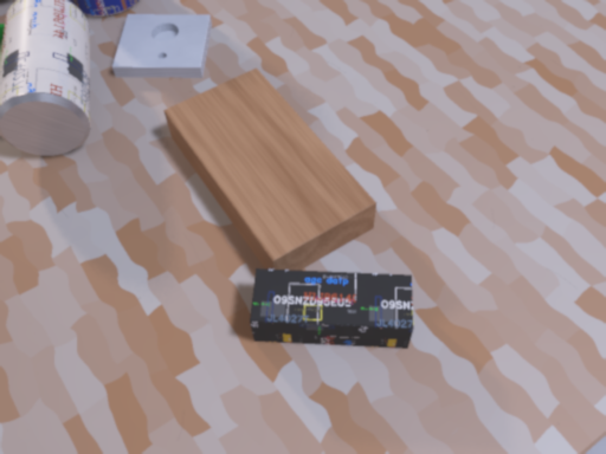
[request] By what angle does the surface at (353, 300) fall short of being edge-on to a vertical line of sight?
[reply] around 90 degrees
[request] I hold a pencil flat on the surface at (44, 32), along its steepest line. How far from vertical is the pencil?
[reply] around 73 degrees
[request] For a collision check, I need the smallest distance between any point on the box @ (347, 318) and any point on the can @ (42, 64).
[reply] around 18cm
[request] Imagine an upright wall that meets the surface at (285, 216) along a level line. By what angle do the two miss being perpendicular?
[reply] around 0 degrees
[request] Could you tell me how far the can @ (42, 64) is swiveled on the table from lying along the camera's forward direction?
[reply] around 9 degrees
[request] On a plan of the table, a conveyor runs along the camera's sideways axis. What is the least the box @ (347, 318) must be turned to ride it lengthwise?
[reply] around 4 degrees
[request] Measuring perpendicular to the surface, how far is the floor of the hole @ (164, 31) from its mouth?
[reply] around 1cm
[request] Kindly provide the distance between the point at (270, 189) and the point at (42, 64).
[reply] around 19cm
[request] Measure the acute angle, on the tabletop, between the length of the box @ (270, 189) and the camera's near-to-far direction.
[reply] around 31 degrees
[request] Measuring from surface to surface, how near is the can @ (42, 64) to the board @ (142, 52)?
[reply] around 2cm
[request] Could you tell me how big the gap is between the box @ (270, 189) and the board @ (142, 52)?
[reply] around 5cm
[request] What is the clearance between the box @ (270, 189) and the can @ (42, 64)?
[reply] around 6cm
